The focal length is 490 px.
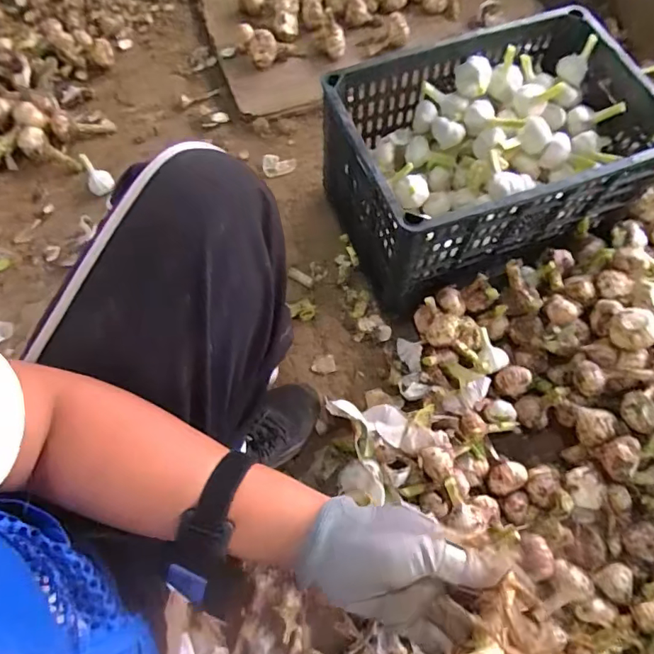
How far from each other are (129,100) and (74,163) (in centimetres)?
21.1

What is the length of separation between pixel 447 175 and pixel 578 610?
0.651 m

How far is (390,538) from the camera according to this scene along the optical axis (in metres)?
0.315

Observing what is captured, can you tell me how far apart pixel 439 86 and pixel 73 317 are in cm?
67.2

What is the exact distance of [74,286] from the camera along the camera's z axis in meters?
0.385

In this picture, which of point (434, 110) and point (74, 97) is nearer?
point (434, 110)

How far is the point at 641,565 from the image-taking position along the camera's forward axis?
62.3 cm

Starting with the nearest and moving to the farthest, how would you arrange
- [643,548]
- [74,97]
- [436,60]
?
1. [643,548]
2. [436,60]
3. [74,97]

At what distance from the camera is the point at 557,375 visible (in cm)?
74.8

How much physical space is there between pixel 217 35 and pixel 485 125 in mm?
684

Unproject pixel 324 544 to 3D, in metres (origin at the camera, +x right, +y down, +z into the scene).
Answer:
(-0.001, 0.144, 0.320)

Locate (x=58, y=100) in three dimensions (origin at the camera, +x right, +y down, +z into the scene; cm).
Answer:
(-57.3, -48.3, 106.6)

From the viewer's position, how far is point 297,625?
626mm

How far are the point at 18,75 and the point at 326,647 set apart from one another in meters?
1.167

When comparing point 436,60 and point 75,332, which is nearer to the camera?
point 75,332

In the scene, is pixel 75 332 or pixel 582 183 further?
pixel 582 183

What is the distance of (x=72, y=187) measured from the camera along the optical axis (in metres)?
0.949

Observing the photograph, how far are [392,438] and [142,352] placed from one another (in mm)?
375

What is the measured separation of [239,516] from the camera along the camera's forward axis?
13.02 inches

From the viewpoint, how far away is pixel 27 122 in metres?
0.979

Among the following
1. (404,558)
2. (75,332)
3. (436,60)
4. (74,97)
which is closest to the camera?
(404,558)

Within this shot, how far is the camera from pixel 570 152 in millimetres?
747

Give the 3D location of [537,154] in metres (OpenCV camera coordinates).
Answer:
(0.324, -0.265, 0.756)
